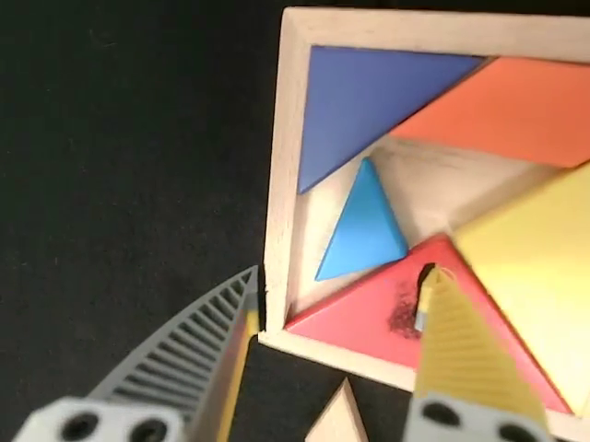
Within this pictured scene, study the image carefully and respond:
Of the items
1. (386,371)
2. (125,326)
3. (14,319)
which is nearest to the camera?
(386,371)

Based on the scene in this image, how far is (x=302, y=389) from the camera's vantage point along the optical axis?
0.572 ft

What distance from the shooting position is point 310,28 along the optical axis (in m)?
0.127

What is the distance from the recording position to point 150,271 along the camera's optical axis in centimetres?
18.7

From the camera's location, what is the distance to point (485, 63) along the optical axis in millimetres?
114

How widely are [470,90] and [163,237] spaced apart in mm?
128

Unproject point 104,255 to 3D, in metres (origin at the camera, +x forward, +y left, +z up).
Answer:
(0.195, 0.083, -0.018)

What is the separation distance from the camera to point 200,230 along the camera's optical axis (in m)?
0.170

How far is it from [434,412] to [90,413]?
2.36 inches

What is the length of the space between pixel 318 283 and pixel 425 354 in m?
0.068

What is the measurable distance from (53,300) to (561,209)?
225 millimetres

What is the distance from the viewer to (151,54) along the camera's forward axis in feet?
0.509

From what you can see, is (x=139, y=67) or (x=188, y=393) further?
(x=139, y=67)

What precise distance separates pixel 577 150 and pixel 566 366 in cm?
6.6

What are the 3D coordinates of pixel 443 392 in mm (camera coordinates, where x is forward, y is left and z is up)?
(80, -30, -34)

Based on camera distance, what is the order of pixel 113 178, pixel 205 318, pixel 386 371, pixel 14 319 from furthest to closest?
pixel 14 319 > pixel 113 178 > pixel 386 371 > pixel 205 318

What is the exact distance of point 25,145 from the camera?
0.638 feet

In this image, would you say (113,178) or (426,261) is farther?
(113,178)

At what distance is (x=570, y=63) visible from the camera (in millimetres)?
107

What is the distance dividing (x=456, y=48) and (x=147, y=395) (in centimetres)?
11.3

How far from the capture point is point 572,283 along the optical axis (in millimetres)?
122

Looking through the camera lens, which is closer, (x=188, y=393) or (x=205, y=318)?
(x=188, y=393)

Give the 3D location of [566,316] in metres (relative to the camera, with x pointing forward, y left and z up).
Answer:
(0.125, -0.084, -0.030)
